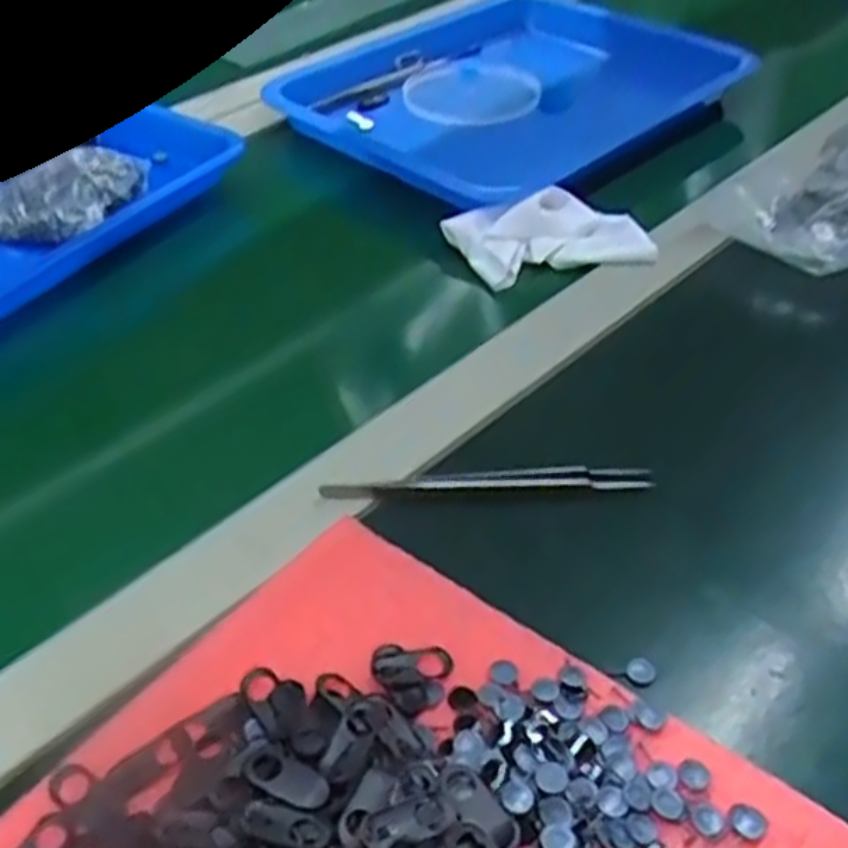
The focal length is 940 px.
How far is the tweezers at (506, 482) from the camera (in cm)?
43.9
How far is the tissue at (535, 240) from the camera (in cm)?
60.1
